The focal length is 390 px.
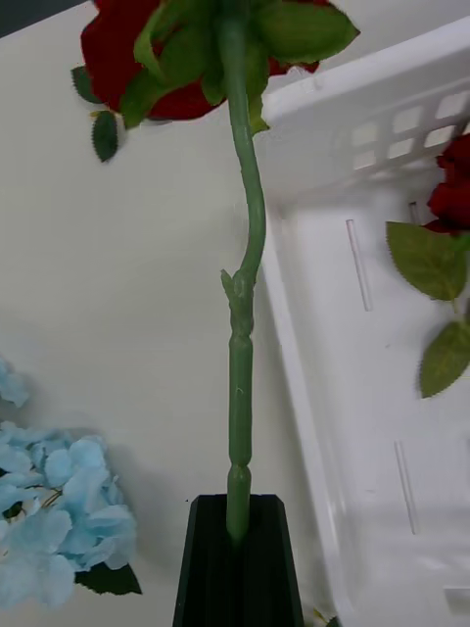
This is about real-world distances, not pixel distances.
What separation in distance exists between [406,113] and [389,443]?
232 millimetres

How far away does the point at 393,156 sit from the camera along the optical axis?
0.271 meters

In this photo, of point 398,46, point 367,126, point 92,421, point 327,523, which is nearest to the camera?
point 398,46

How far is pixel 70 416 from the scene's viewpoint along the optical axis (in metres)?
0.400

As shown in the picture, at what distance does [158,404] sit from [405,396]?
0.219 meters

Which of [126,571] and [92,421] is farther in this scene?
[92,421]

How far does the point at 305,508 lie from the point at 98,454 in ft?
0.632

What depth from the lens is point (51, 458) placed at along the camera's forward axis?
1.142 ft

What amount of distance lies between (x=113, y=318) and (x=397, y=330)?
0.846 feet

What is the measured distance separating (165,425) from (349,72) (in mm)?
313

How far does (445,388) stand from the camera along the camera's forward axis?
284 mm

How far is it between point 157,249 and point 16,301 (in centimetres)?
17.7

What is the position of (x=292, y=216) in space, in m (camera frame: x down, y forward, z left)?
(-0.081, 0.315, -0.051)

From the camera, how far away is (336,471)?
0.309 m

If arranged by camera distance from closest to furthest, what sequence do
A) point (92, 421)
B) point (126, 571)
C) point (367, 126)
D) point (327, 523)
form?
point (367, 126)
point (327, 523)
point (126, 571)
point (92, 421)

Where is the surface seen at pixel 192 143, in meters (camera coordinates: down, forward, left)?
(-0.155, 0.347, 0.034)

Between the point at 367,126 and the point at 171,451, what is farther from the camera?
the point at 171,451

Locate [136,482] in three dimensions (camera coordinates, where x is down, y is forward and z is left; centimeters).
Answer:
(16.7, 38.1, 9.3)

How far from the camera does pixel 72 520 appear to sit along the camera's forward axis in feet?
1.060

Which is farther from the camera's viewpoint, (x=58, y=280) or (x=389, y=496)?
(x=58, y=280)

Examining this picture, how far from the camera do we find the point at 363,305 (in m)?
0.300

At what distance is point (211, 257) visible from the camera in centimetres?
34.6

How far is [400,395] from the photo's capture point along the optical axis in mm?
296
